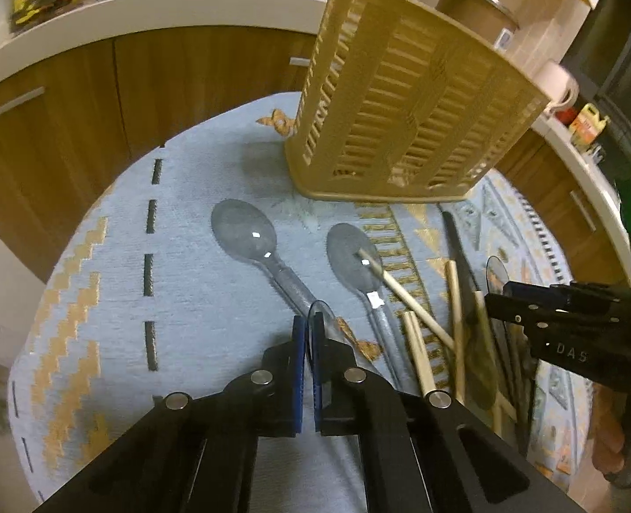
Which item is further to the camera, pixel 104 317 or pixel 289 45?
pixel 289 45

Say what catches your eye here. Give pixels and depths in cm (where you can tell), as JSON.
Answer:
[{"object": "clear spoon", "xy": [331, 322]}, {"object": "slatted basket", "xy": [407, 118], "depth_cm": 13.6}, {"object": "patterned bench", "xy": [103, 299], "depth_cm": 11.6}]

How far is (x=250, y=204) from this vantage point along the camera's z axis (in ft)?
0.563

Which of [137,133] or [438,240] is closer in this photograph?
[438,240]

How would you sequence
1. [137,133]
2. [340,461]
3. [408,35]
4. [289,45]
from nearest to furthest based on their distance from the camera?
[408,35]
[340,461]
[289,45]
[137,133]

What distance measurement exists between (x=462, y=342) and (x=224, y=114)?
0.879ft

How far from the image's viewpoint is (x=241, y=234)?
0.523 feet

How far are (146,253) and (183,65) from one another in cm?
25.9

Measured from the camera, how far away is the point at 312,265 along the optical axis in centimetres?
16.2

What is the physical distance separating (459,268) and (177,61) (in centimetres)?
37.1

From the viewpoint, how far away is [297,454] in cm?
10.8

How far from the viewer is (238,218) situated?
0.164m

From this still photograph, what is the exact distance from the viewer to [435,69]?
0.342 feet

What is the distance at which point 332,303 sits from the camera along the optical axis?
15.4 centimetres

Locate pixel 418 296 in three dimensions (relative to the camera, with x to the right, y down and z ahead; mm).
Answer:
(69, 27, 173)

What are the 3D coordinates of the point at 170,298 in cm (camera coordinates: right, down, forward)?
(-7.8, 2.2, 12.9)

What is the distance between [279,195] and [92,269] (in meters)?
0.133

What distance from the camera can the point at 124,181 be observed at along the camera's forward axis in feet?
0.504
